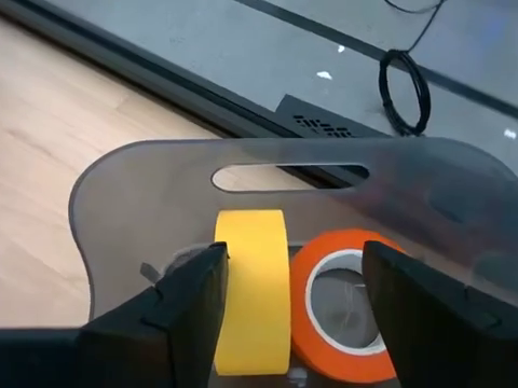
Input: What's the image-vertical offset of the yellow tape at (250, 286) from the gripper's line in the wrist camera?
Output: 1.1cm down
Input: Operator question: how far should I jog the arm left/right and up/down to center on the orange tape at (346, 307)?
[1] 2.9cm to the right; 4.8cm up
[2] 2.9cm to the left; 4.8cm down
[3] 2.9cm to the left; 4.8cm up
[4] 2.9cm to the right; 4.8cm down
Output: [4]
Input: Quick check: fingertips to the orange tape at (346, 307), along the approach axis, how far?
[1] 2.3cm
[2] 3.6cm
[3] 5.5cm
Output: [2]
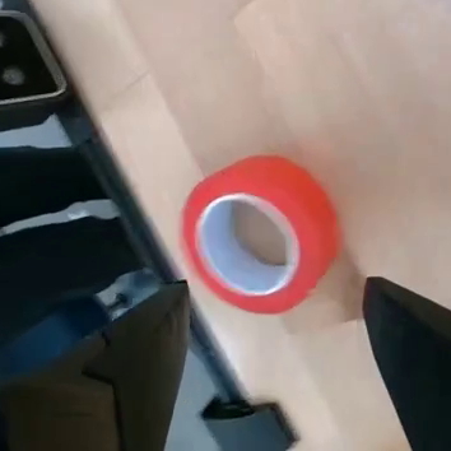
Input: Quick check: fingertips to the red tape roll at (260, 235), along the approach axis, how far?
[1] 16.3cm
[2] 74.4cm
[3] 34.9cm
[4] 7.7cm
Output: [4]
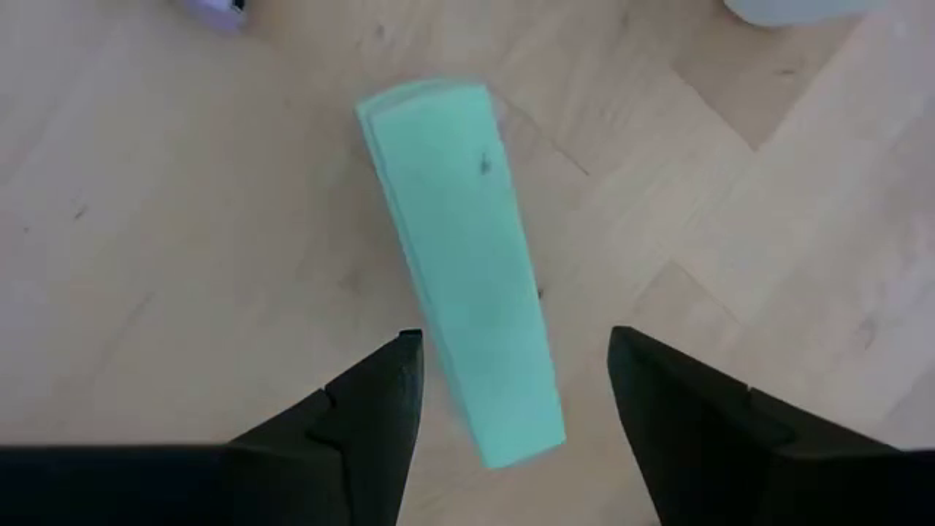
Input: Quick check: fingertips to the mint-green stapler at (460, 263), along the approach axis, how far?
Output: 1.6cm
